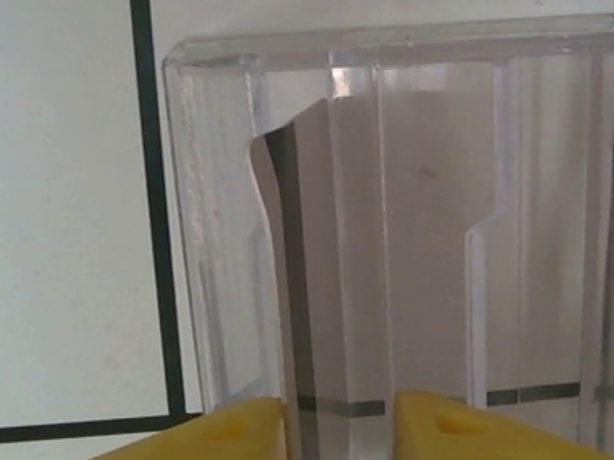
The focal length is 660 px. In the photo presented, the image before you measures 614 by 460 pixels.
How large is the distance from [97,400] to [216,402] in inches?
1.03

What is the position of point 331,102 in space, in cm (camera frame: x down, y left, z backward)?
(-2.6, -0.5, -13.3)

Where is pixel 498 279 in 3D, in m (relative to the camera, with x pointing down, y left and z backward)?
(0.011, -0.042, -0.146)

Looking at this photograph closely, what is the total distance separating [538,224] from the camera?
0.14 m

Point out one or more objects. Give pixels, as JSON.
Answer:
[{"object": "clear acrylic stand", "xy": [541, 247]}]

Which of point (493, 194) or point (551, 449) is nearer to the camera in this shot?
point (551, 449)

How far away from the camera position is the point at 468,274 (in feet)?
0.48

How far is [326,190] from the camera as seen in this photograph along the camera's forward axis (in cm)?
13.7

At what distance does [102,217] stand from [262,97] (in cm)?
4.2

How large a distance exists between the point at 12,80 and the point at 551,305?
124 millimetres

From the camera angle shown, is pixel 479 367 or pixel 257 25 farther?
pixel 479 367

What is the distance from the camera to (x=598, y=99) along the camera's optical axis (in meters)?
0.14

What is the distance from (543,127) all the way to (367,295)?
5.2 centimetres

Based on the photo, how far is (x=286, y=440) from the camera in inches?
3.58

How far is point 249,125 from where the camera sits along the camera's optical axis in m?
0.14

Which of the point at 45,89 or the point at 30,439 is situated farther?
the point at 30,439

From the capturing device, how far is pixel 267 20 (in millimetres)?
130

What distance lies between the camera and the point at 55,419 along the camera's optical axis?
0.496 ft
